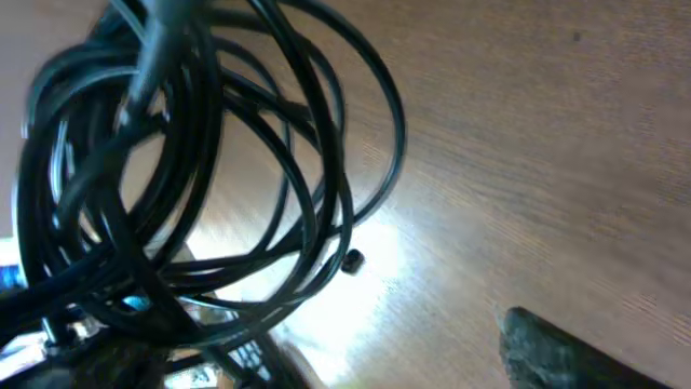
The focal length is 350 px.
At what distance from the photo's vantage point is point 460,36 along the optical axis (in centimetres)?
26.4

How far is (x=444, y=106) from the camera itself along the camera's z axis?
0.275 meters

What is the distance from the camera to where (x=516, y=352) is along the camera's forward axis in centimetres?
8.8

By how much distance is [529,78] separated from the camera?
0.228 meters

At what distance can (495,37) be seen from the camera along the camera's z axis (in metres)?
0.245

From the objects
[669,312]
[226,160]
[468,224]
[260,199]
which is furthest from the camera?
[226,160]

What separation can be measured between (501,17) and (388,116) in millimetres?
116

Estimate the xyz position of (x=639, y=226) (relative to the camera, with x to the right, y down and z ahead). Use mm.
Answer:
(161, 17, 187)

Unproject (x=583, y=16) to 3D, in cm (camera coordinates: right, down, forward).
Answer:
(14.3, -10.5, 20.5)

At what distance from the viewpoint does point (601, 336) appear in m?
0.200

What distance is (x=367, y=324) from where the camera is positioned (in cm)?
34.2

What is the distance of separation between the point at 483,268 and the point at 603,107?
4.98 inches

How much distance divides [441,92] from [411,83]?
3.1cm

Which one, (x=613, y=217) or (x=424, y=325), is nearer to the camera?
(x=613, y=217)

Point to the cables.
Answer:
[185,184]

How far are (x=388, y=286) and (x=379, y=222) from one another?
60 mm

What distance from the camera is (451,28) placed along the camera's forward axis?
27.0 centimetres

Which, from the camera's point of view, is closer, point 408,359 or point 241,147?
point 408,359
